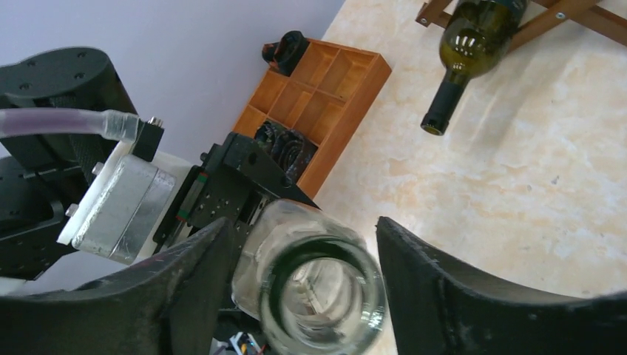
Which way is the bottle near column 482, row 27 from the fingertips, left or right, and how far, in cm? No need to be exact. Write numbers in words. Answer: Right: nineteen centimetres.
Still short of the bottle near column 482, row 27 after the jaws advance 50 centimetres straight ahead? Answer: Nope.
